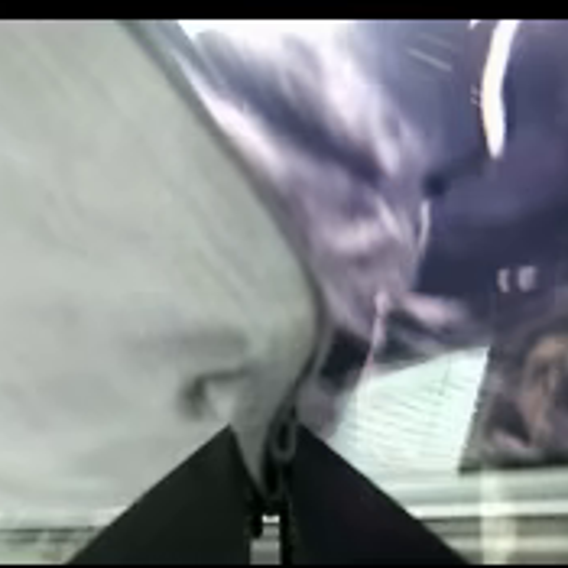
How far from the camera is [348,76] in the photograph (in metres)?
0.128

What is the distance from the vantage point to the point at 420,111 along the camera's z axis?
0.128 metres

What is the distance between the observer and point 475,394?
16.6 centimetres

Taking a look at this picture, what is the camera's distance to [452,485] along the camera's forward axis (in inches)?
7.41

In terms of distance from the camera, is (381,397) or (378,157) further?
(381,397)

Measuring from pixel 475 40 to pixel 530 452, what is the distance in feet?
0.319

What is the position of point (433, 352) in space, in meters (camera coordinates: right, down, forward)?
(0.032, 0.015, 0.163)

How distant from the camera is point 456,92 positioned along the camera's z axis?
124 mm

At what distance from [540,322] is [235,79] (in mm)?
75

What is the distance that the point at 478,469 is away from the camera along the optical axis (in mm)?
181

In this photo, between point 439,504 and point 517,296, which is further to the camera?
point 439,504

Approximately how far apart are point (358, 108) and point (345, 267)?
0.120 ft

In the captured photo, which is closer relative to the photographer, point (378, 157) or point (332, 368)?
point (378, 157)

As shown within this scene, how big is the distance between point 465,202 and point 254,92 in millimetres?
43

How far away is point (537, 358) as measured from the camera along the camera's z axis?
15.4cm

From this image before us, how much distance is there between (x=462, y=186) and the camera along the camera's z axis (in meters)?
0.135

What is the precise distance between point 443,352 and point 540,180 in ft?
0.153

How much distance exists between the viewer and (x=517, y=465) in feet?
0.578

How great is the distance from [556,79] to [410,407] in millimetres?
85

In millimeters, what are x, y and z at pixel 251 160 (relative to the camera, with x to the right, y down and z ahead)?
(-6, -24, 146)

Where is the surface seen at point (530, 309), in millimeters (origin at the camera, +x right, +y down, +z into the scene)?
(48, 5, 147)
